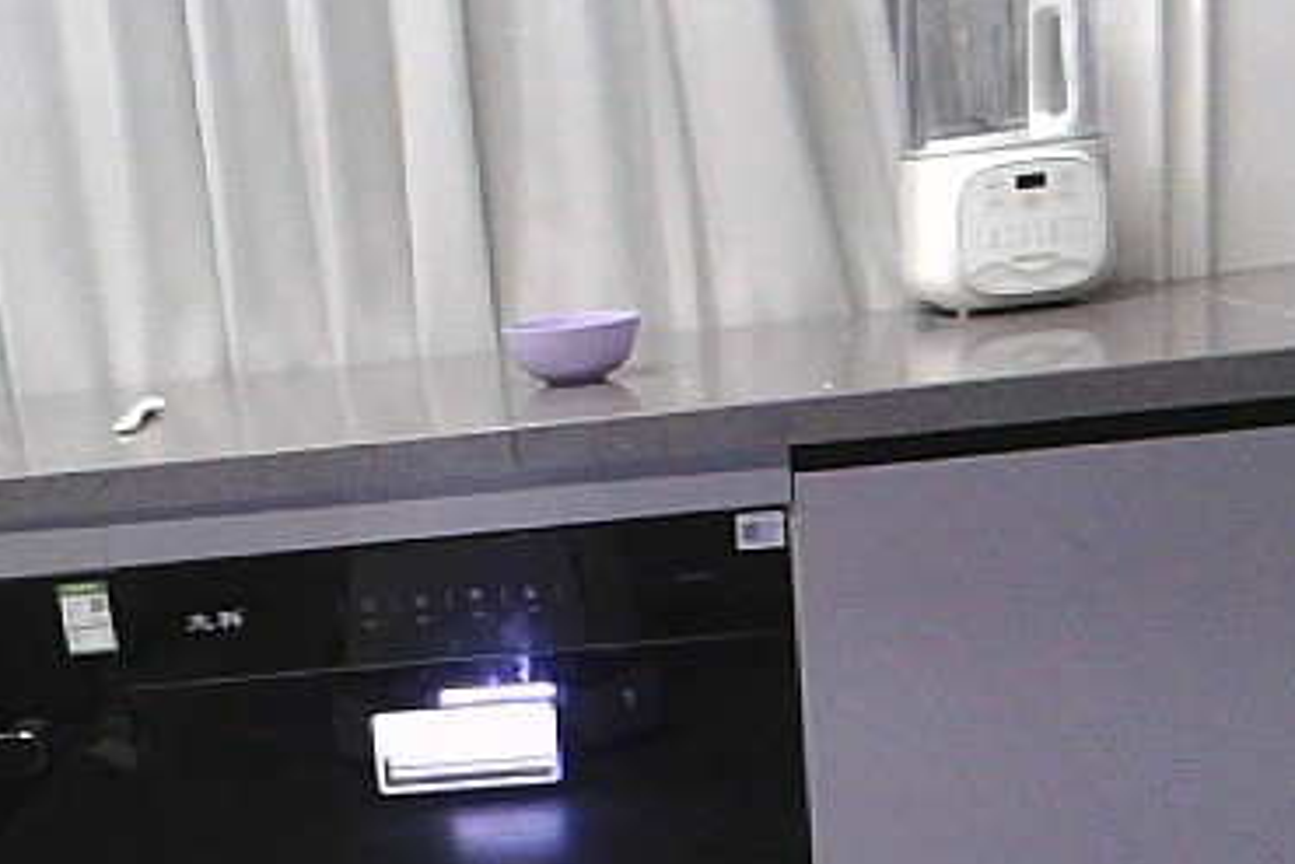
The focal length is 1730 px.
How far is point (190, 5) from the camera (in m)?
1.954
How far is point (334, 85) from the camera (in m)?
1.966
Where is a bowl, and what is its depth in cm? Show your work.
Pixel: (565, 348)
Edges: (509, 348), (631, 348)
Apparent size = 631 - 509 = 122 px
Actual size: about 11.8 cm
Depth = focal length * actual size / apparent size = 1730 * 11.8 / 122 = 167.3 cm
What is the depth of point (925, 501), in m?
1.419
